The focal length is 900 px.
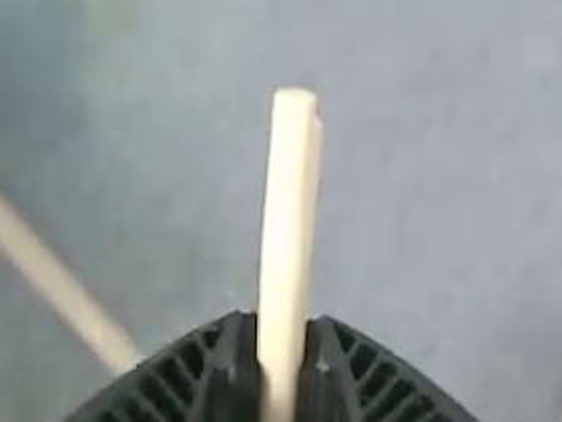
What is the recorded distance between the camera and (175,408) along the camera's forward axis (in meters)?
0.112

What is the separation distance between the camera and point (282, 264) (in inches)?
4.99

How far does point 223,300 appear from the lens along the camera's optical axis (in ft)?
1.092

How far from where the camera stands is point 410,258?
33.5 centimetres

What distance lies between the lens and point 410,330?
32.8 centimetres

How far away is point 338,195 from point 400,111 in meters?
0.043

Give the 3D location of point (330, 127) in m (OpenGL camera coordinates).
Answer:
(0.019, 0.032, -0.351)

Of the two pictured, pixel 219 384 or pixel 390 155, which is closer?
pixel 219 384

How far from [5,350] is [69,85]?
0.103m

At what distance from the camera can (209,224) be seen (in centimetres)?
34.2

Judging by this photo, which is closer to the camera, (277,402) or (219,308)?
(277,402)

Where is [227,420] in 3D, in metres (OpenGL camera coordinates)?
(-0.007, -0.027, -0.120)

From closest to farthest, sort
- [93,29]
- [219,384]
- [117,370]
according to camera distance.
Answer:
[219,384], [117,370], [93,29]

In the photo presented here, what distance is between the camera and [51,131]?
35.4 cm

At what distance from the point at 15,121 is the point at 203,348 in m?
0.254

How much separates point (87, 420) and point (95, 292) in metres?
0.235

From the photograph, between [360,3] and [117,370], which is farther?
[360,3]

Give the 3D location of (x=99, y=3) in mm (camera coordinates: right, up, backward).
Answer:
(-72, 83, -369)

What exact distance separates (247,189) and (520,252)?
0.106m

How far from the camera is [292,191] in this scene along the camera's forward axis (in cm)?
12.5

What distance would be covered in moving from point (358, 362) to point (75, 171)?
24.3cm

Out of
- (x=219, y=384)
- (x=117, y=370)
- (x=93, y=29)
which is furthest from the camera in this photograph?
(x=93, y=29)

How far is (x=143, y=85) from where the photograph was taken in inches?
14.11
